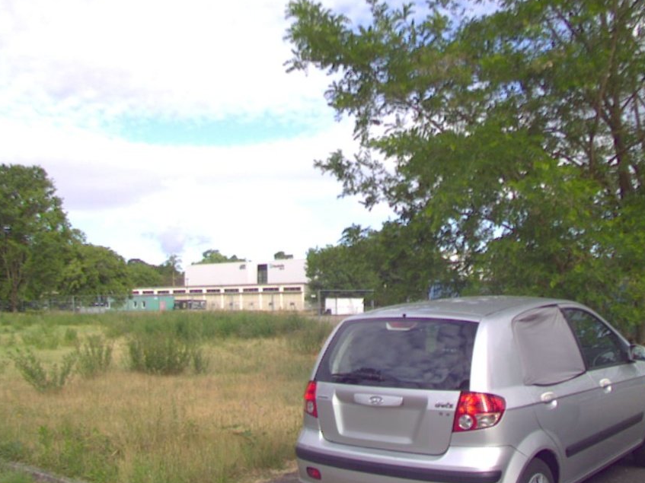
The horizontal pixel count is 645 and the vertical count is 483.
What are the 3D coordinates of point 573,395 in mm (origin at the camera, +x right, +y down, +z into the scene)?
(1590, 950, 4722)

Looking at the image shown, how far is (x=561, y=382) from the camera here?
15.3ft

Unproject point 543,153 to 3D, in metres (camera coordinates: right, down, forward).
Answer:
(2.47, -0.95, 8.49)

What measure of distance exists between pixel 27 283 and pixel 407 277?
167 ft

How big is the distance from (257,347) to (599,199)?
48.9 feet

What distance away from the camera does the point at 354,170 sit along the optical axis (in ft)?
38.6

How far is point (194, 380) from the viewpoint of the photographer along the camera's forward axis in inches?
553

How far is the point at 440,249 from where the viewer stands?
946 cm

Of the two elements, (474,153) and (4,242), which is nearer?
(474,153)

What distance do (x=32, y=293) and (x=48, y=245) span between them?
4048 mm

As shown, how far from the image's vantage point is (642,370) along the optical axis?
5693 mm

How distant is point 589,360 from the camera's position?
512 centimetres

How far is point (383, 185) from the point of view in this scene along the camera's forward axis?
475 inches

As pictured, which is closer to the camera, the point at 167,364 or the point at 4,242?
the point at 167,364

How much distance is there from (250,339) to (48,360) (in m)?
6.44

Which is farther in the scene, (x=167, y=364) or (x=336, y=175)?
(x=167, y=364)

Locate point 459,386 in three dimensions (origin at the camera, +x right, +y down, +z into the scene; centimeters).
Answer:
(77, 79, 420)

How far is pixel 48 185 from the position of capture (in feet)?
190

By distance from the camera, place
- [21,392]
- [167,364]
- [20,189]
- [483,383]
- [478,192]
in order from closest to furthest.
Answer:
[483,383], [478,192], [21,392], [167,364], [20,189]

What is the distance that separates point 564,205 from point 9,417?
727 cm

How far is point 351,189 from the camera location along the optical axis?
1203cm

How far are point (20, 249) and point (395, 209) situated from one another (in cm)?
4781

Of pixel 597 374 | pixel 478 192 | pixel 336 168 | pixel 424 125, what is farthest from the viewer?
pixel 336 168
